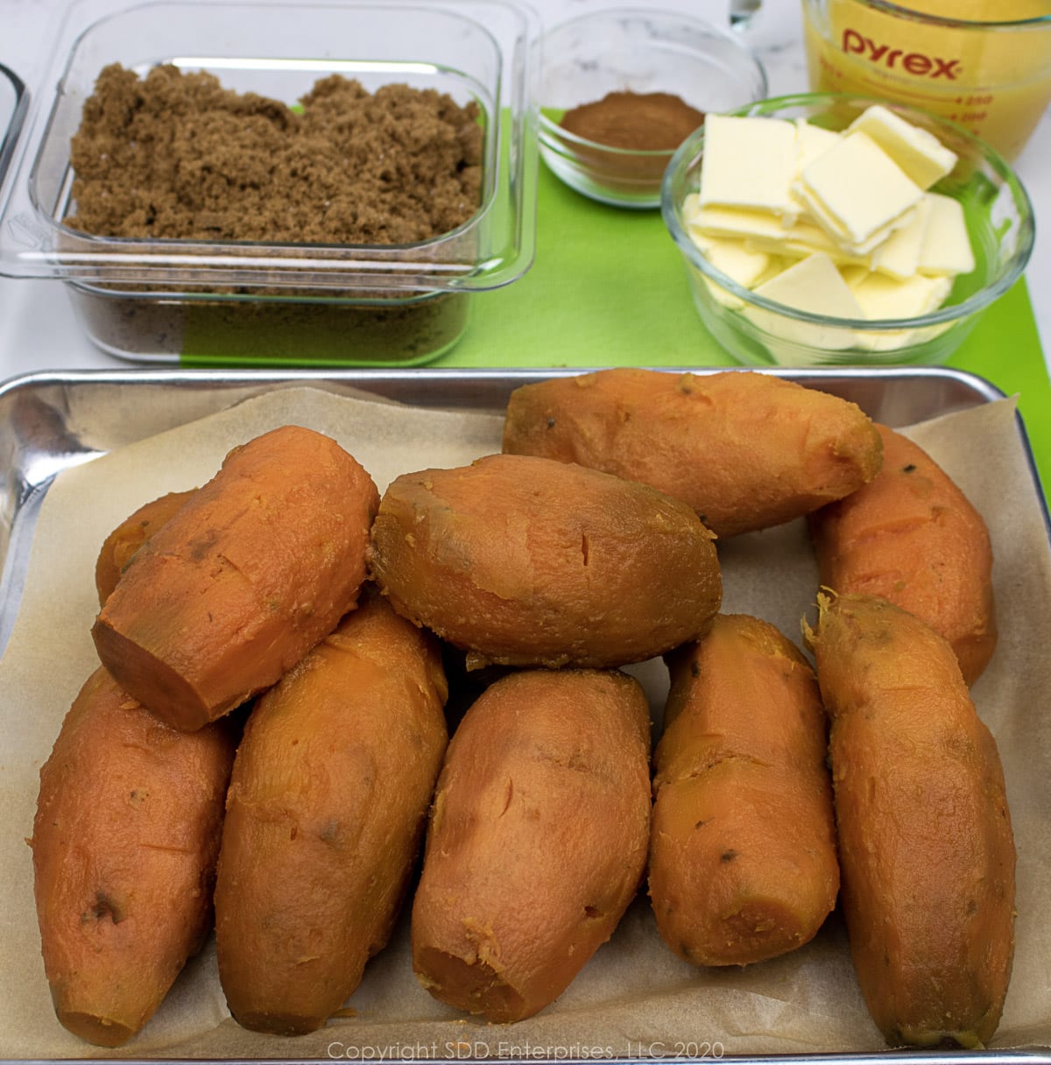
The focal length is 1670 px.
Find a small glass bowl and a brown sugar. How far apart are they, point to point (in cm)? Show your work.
Small glass bowl: pixel (849, 335), depth ≈ 55.7 cm
Brown sugar: pixel (274, 163), depth ≈ 58.0 cm
Difference across the image ≈ 20.6 cm
Depth difference = 58.0 − 55.7 = 2.3 cm
Distance = √(difference across the image² + depth difference²) = √(20.6² + 2.3²) = 20.7 cm
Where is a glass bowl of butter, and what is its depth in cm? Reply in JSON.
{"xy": [843, 230], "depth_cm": 56.2}
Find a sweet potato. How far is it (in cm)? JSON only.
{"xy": [914, 826], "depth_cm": 41.1}
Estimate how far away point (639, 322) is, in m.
0.608
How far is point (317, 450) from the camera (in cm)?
44.8
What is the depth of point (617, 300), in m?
0.615
